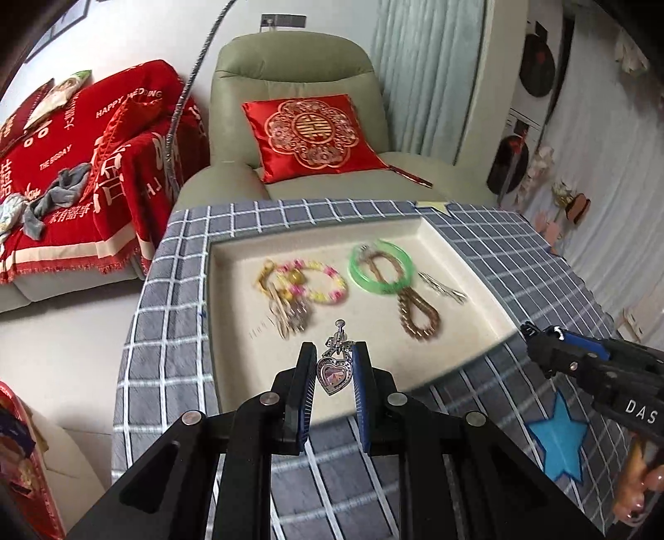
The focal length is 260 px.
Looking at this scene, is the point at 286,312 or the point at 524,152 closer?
the point at 286,312

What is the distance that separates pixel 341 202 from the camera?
41.6cm

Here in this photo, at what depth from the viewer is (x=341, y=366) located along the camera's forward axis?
125 millimetres

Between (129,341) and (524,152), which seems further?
(524,152)

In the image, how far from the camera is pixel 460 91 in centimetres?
71.9

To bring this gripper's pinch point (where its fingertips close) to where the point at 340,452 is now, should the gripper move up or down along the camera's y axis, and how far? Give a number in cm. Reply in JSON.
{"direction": "down", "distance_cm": 9.1}

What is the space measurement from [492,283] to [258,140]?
0.786 m

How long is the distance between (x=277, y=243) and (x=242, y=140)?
2.439 feet

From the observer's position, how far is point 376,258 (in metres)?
0.315

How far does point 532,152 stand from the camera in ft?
4.374

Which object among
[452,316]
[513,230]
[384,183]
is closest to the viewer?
[452,316]

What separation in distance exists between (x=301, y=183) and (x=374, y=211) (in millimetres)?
357

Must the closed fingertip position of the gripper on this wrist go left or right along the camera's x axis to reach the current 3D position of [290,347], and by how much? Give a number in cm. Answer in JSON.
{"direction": "left", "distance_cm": 3.9}

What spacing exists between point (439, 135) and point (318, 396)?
108.6cm

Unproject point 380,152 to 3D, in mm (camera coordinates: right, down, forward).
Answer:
(205, -588, 1027)

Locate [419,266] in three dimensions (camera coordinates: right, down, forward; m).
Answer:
(0.108, -0.023, 0.316)

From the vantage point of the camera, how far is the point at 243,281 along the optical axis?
10.48 inches

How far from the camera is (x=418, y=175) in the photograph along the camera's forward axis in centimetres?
77.6

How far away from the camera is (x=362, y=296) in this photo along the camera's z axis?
26.8cm

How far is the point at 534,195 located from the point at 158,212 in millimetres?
2534

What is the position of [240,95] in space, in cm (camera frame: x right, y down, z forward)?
(-35.8, -71.2, 72.8)

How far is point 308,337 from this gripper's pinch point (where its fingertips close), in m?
0.100

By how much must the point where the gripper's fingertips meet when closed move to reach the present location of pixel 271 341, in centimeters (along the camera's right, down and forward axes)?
(-5.6, 1.7, 9.0)

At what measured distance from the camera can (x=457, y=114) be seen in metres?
0.796

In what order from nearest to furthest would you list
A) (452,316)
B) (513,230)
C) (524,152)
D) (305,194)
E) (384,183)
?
(452,316) → (513,230) → (305,194) → (384,183) → (524,152)
